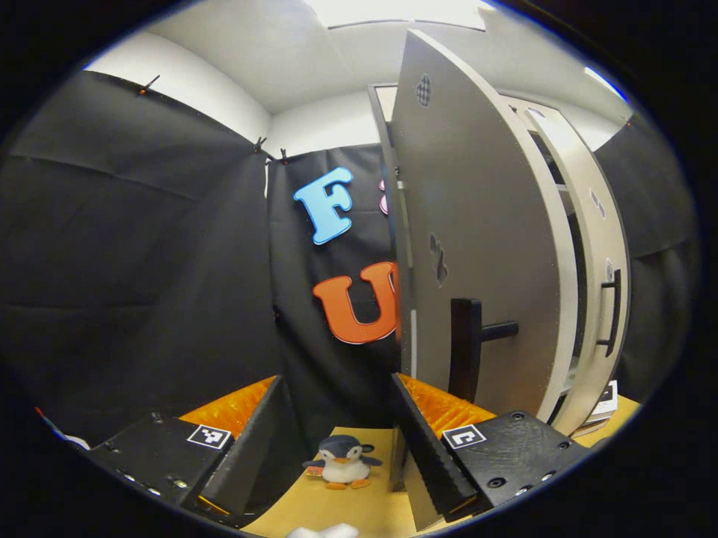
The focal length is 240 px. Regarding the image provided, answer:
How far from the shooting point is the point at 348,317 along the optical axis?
104.3 centimetres

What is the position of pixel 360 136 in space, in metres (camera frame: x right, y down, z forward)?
(0.022, -1.018, 1.408)

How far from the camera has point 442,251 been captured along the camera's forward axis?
0.799 feet

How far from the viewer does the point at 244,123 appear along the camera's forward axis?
4.159 ft

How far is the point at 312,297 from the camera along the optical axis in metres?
1.08

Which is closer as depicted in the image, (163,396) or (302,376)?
(163,396)

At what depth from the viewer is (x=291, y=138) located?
1.50 meters

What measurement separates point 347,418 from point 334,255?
971 millimetres

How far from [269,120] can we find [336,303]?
177.3cm

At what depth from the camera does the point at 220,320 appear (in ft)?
2.33

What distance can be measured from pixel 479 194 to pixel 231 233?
2.824 ft

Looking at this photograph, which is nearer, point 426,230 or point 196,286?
point 426,230

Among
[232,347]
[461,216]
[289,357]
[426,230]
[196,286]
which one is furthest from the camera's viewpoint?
[289,357]

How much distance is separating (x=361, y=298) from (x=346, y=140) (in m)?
1.20

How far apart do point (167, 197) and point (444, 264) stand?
74.4 centimetres

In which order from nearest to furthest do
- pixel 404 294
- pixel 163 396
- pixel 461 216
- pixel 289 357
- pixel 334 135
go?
pixel 461 216 → pixel 404 294 → pixel 163 396 → pixel 289 357 → pixel 334 135

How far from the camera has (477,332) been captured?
0.11 meters

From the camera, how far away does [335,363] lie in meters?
1.05

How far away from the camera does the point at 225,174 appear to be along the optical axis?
75.3cm

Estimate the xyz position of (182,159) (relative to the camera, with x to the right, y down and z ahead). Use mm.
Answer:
(-558, -409, 544)

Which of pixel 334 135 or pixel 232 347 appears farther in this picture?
pixel 334 135

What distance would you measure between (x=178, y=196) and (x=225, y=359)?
641 millimetres

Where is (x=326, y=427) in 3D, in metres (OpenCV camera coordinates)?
(-0.164, 0.997, 1.055)
